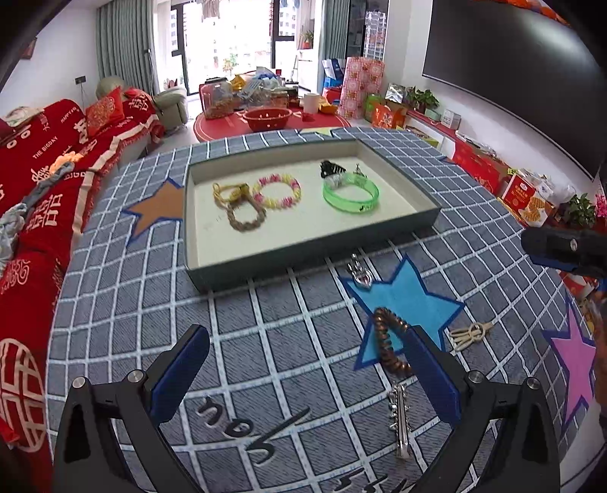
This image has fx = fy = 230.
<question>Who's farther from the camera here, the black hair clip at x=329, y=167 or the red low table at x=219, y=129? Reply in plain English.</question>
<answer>the red low table</answer>
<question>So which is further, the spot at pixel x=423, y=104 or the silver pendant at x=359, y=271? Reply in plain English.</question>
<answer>The spot at pixel x=423, y=104, I'd say.</answer>
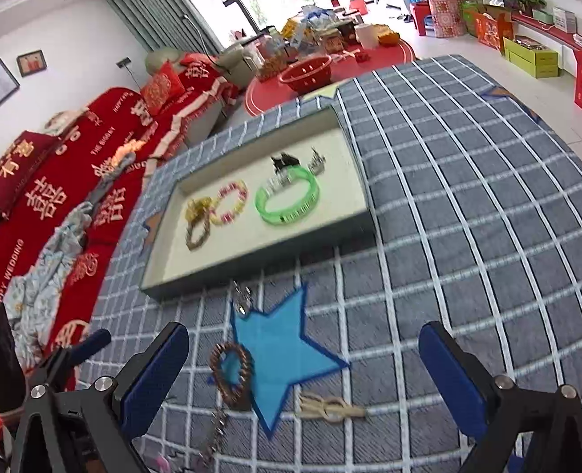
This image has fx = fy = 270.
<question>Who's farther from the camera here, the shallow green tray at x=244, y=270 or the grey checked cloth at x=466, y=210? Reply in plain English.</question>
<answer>the shallow green tray</answer>
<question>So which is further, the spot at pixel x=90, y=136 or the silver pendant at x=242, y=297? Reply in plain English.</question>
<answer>The spot at pixel x=90, y=136, I'd say.</answer>
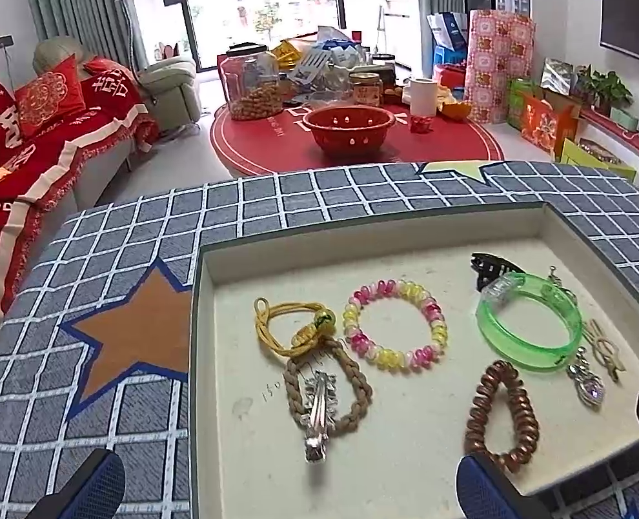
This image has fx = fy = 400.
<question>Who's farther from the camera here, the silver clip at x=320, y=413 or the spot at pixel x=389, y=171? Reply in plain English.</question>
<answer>the spot at pixel x=389, y=171</answer>
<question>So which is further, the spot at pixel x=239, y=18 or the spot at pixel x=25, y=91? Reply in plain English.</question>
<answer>The spot at pixel x=239, y=18, I'd say.</answer>
